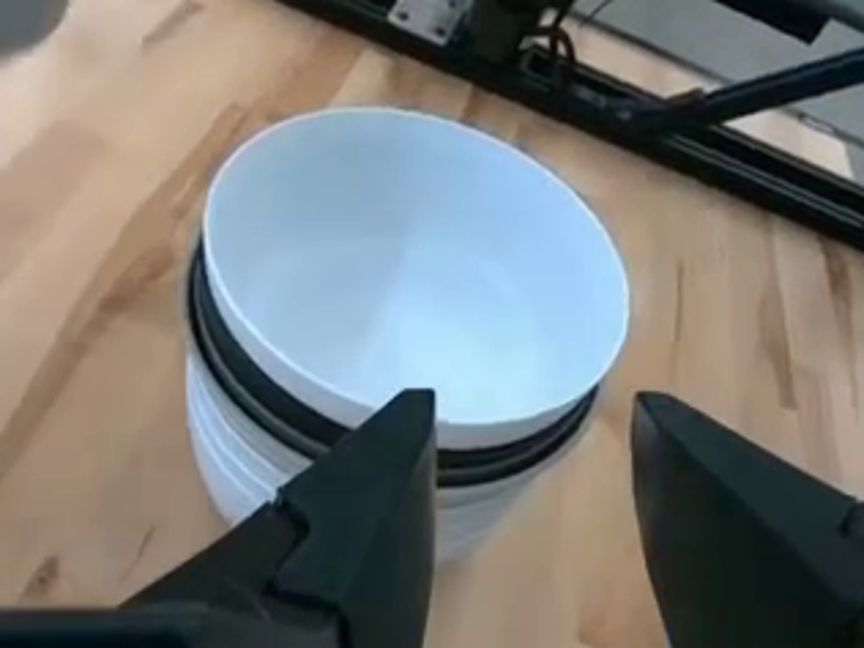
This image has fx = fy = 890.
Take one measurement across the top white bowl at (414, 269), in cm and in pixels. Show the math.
Real size ≈ 15.3 cm
Edge pixels: (205, 228), (624, 324)
Size in pixels = √((624 - 205)² + (324 - 228)²) = 430 px
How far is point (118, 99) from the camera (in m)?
0.55
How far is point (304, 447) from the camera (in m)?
0.28
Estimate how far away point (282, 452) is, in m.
0.29
